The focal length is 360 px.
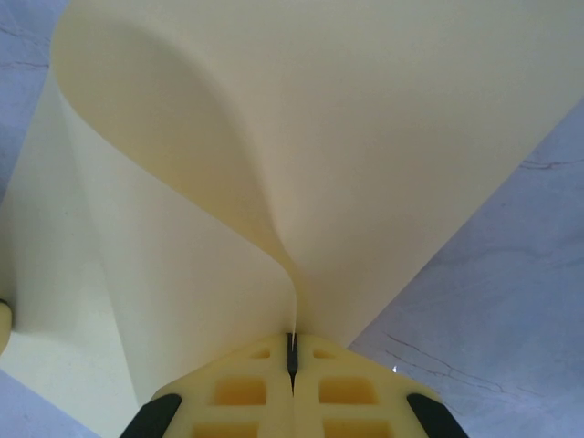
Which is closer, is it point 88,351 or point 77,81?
point 77,81

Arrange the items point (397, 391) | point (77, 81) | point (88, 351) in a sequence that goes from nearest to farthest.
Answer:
1. point (397, 391)
2. point (77, 81)
3. point (88, 351)

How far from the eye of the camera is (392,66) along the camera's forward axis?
0.072 m

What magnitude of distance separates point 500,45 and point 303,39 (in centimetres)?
3.8

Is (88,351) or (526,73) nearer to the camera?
(526,73)

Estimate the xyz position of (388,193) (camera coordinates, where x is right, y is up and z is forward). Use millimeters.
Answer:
(22, 6, 78)

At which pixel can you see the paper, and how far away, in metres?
(356,192), 0.079 metres

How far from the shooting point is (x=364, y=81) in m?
0.073

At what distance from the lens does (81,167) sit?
0.298ft

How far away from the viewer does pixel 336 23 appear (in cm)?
7.1

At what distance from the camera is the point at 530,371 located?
0.279 feet

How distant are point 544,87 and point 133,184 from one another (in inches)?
3.60

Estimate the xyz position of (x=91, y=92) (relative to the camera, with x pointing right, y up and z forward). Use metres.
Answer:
(-0.046, 0.030, 0.084)

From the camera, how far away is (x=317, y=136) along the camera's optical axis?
0.078 metres

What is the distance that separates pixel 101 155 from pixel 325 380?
0.242ft

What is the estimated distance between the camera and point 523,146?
0.072 m

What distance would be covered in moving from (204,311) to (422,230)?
0.193ft

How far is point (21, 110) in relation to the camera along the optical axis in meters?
0.090
